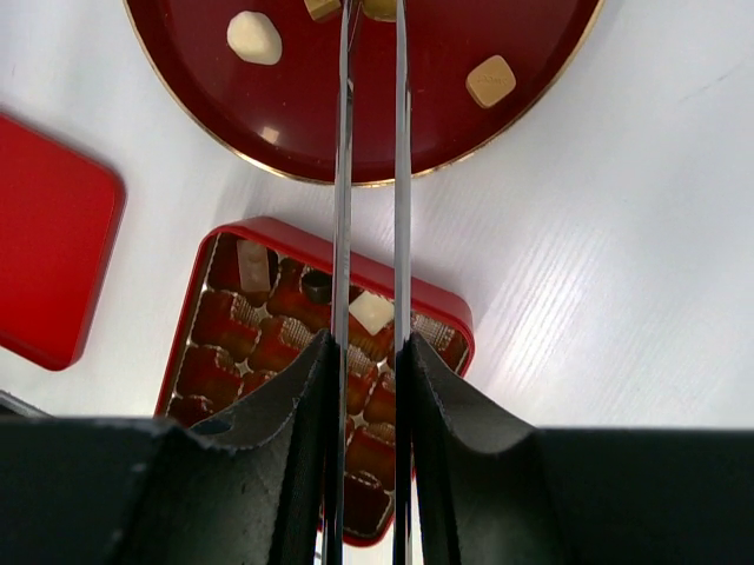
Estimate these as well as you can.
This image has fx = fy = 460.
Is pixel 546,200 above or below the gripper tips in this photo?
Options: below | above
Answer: above
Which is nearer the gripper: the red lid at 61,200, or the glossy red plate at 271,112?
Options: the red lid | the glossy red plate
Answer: the glossy red plate
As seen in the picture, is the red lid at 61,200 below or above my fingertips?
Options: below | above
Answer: above
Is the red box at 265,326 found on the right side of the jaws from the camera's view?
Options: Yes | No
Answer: No
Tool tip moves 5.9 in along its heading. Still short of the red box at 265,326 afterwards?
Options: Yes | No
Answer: No
